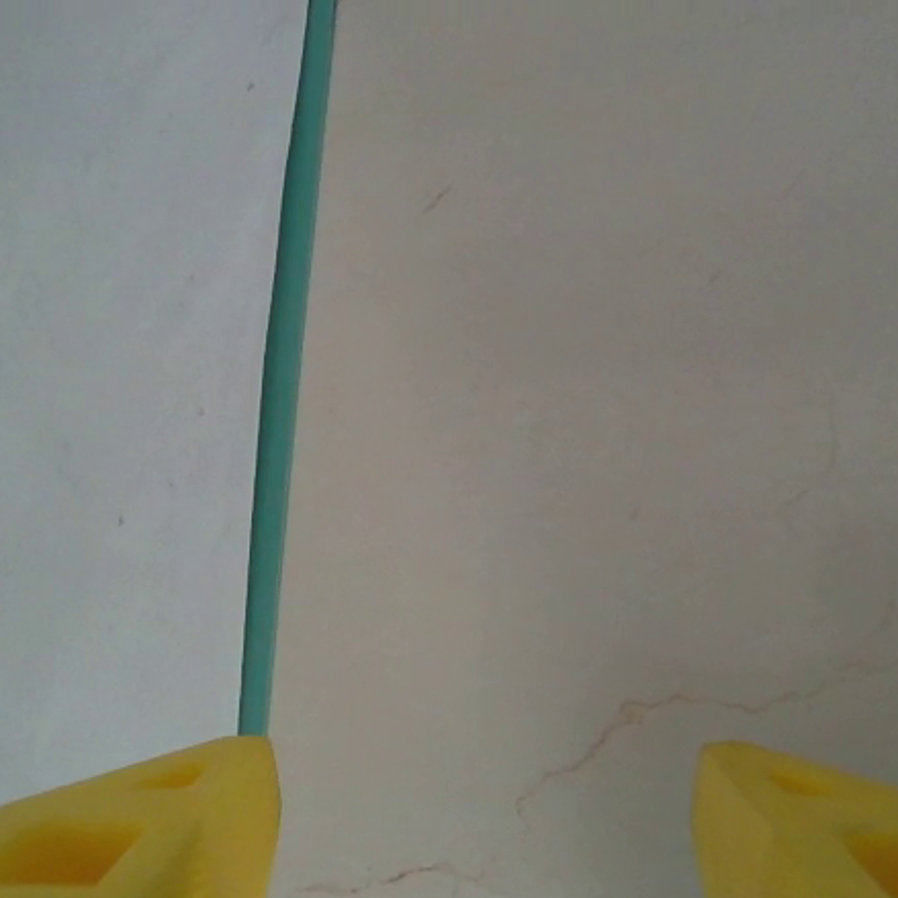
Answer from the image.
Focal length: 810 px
Query: What is the fingertip distance to the white sheet near column 58, row 209?
Result: Around 8.5in to the white sheet near column 58, row 209.
